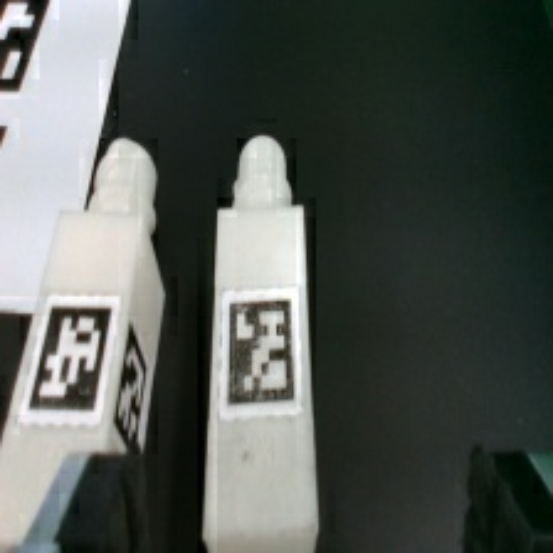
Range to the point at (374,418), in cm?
Depth: 14 cm.

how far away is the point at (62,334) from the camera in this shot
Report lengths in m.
0.12 m or so.

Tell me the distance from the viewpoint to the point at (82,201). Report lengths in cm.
The camera is 17 cm from the point at (82,201).

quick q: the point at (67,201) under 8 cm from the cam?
nope

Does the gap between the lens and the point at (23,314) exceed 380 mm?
nope

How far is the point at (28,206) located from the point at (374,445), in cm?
It's about 16 cm.

